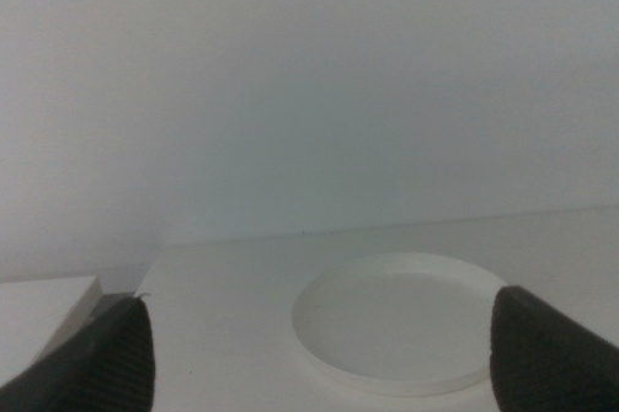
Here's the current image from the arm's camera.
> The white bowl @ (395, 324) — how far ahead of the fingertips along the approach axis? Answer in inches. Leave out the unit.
11.9
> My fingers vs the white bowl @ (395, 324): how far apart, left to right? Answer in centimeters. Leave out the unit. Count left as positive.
-7.5
